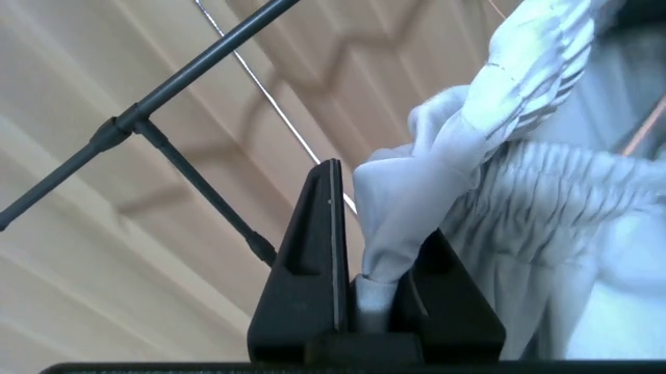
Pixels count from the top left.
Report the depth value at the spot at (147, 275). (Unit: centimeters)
86.1 centimeters
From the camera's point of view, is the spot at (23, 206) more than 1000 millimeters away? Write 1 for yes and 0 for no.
0
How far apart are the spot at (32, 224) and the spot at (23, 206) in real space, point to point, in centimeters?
22.1 centimeters
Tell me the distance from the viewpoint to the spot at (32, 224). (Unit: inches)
29.2 inches
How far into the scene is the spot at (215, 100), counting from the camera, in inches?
27.7 inches
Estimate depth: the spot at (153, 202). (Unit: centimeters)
77.5 centimeters
